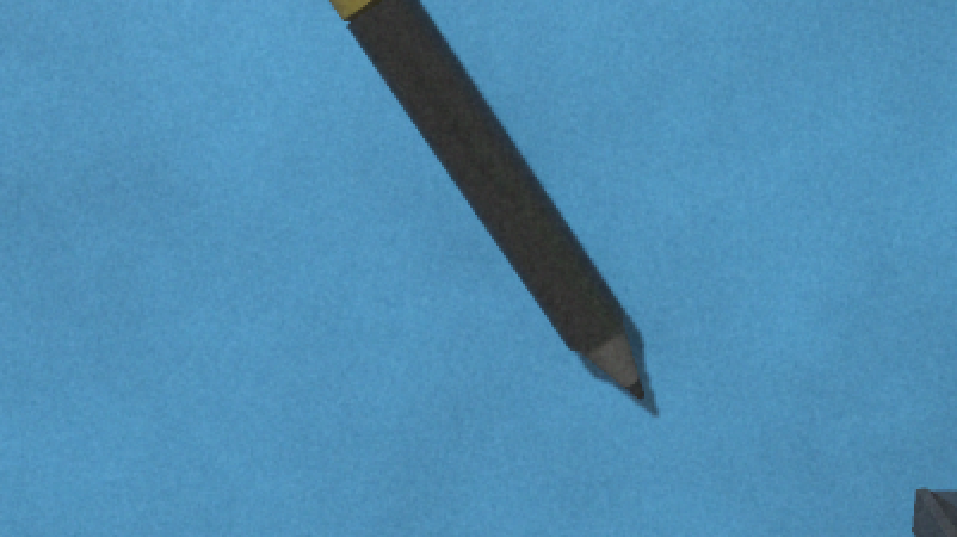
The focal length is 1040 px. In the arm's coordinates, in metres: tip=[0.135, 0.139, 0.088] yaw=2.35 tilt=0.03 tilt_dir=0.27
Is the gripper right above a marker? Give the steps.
Marker: pixel (478, 156)
Where the gripper would land: (492, 238)
Gap right in the picture: about -0.002 m
Gap up in the picture: about 0.016 m
Picture right, in the arm's axes = (cos(yaw), sin(yaw)) = (cos(2.35), sin(2.35)) = (-0.703, 0.711)
Picture up, in the arm's axes = (-sin(yaw), cos(yaw)) = (-0.711, -0.703)
Move = gap right * picture right + gap up * picture up = -0.002 * (-0.703, 0.711) + 0.016 * (-0.711, -0.703) = (-0.010, -0.013) m
New position = tip + move = (0.135, 0.139) + (-0.010, -0.013) = (0.125, 0.126) m
Distance to move = sqrt((-0.010)^2 + (-0.013)^2) = 0.016 m
Lined up (within 0.02 m)? 0.016 < 0.02, so yes
